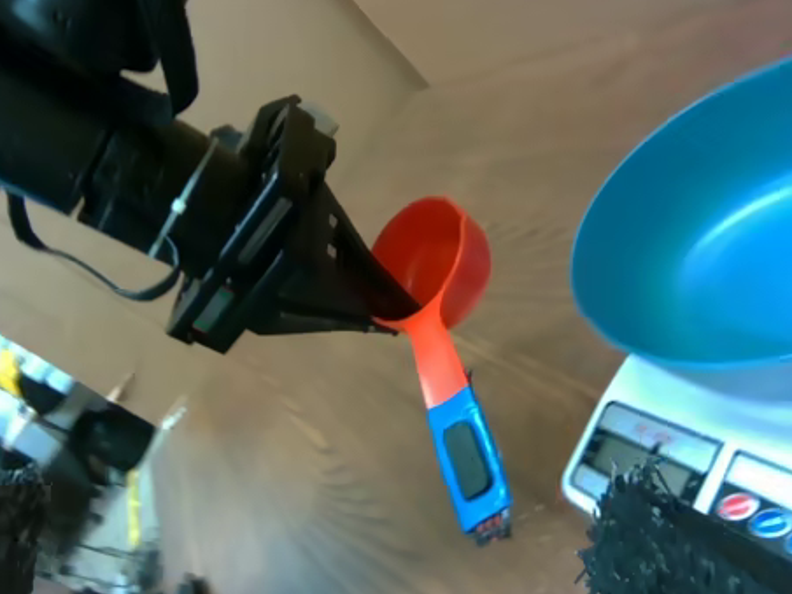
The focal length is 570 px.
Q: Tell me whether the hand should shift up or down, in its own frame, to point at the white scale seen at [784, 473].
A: Move down.
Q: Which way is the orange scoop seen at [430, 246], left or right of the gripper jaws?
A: I'm going with right.
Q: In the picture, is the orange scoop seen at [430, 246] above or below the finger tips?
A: The orange scoop seen at [430, 246] appears above the finger tips in the picture.
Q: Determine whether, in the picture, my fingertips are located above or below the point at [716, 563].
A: The fingertips appear above the point at [716, 563] in the picture.
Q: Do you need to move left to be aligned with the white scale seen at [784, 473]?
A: no
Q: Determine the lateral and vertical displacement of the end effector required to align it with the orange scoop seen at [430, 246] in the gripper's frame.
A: Go 0.049 m right and 0.022 m down.
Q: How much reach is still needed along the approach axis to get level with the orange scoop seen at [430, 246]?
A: 0.188 m ahead.
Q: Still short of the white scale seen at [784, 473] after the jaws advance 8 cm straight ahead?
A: yes
